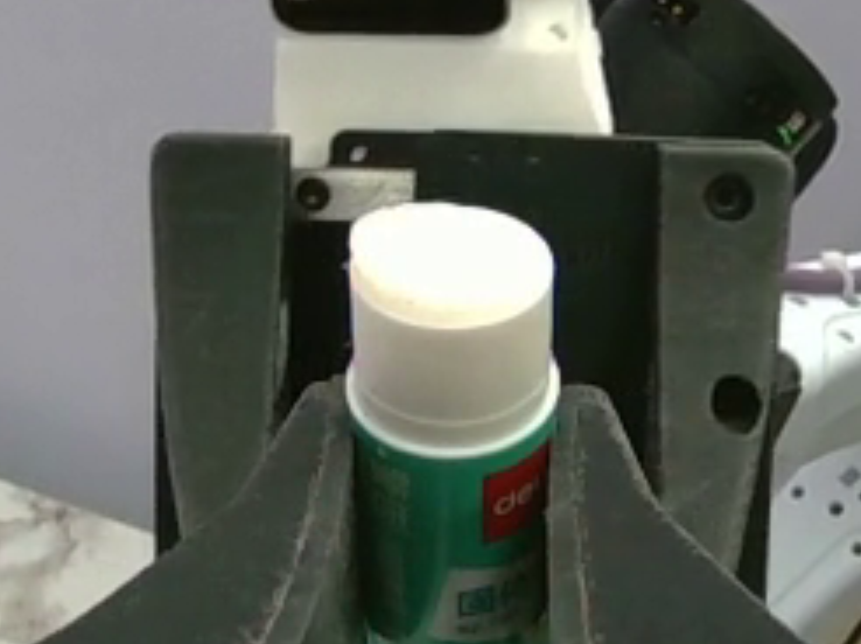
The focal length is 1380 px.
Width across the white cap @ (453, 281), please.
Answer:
about 0.7 inches
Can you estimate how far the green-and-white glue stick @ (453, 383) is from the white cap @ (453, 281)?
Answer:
about 0.3 inches
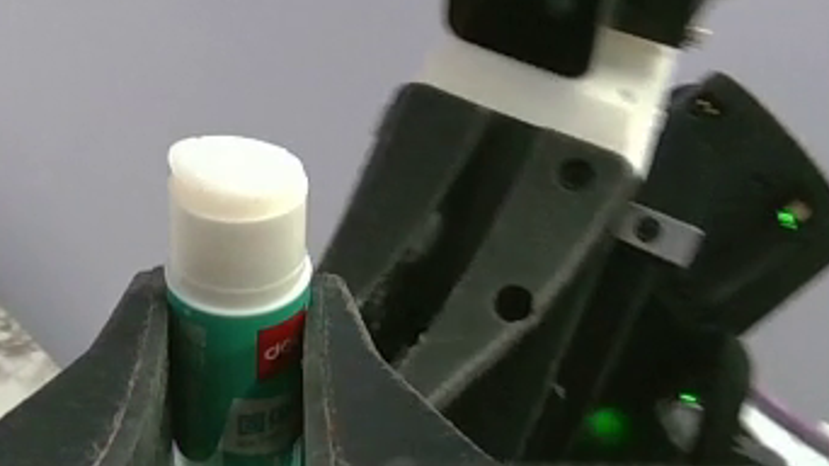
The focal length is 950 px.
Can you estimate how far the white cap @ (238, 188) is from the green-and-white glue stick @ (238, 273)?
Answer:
about 0.4 inches
